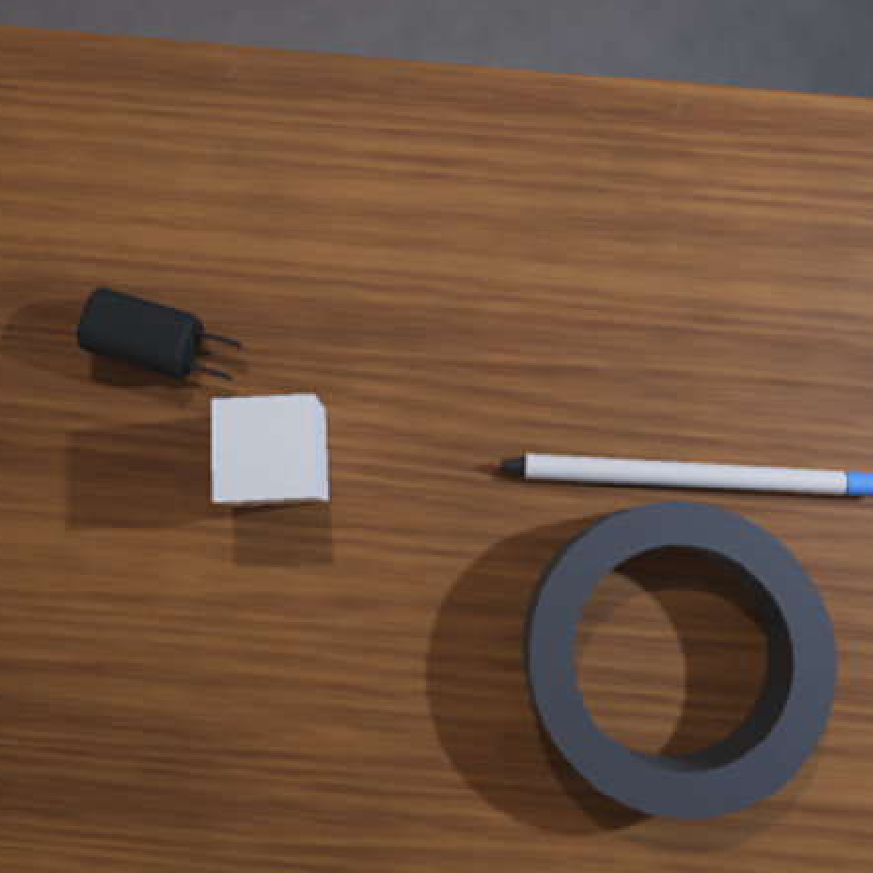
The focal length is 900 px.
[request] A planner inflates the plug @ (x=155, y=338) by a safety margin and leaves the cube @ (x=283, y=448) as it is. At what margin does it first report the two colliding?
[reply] about 1.1 cm
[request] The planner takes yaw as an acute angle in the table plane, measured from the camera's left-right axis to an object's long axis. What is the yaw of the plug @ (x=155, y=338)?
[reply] about 17°
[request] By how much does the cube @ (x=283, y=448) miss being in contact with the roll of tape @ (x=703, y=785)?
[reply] about 8.4 cm
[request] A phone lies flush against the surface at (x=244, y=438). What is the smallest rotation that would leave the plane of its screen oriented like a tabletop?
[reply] about 0°
